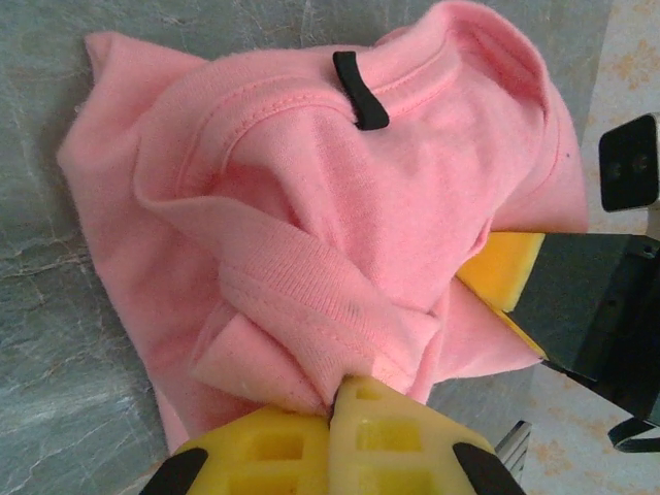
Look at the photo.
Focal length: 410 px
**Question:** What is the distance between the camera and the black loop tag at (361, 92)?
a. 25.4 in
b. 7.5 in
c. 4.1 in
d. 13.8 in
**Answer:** c

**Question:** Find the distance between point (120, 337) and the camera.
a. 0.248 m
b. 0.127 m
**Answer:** b

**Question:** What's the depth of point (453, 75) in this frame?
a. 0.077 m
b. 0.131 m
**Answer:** b

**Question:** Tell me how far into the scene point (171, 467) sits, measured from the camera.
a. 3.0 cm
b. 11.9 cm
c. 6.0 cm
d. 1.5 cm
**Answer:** c

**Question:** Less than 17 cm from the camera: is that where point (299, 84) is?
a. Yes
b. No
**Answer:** a

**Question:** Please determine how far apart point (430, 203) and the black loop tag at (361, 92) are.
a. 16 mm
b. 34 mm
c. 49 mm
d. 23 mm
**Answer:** b

